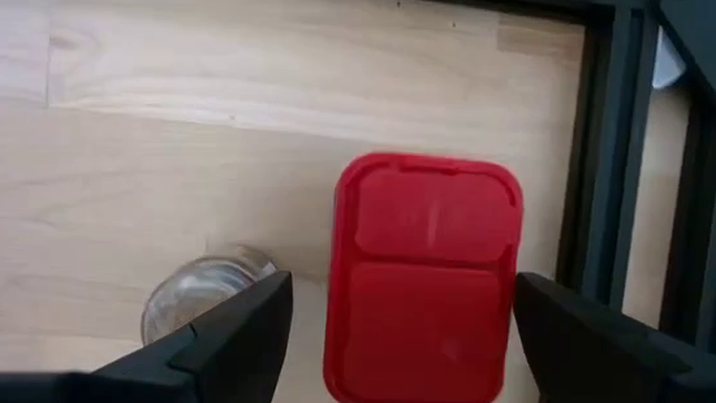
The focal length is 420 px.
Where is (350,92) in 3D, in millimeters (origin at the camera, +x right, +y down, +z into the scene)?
(-3, -46, 180)

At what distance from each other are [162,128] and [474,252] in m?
0.137

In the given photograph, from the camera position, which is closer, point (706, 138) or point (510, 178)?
point (510, 178)

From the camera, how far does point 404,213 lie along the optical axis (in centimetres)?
10.4

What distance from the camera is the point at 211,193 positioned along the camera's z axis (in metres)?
0.177

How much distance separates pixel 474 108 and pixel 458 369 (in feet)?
0.383

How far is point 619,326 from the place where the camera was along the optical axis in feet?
0.237

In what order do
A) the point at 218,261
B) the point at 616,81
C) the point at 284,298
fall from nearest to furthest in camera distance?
the point at 284,298
the point at 218,261
the point at 616,81

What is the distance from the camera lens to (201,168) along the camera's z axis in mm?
176

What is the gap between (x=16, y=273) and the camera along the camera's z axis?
172 mm

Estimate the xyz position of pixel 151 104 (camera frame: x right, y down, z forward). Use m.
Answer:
(-0.085, -0.040, 0.174)

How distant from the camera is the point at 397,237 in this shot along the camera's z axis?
0.104 meters

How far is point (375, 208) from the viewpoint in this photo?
10.3cm

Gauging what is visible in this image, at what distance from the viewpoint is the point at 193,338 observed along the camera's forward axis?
6.8 centimetres

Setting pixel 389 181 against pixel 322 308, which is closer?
pixel 389 181

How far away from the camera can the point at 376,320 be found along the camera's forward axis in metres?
0.104

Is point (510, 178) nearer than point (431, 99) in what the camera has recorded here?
Yes

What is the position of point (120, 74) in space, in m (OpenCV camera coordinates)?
(-0.097, -0.052, 0.173)

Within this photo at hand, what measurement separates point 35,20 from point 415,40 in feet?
0.505

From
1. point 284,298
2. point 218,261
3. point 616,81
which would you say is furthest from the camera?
point 616,81

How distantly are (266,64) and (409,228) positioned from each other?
10.9 cm

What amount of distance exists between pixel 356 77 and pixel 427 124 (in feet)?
0.119

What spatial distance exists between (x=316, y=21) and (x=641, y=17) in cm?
13.3
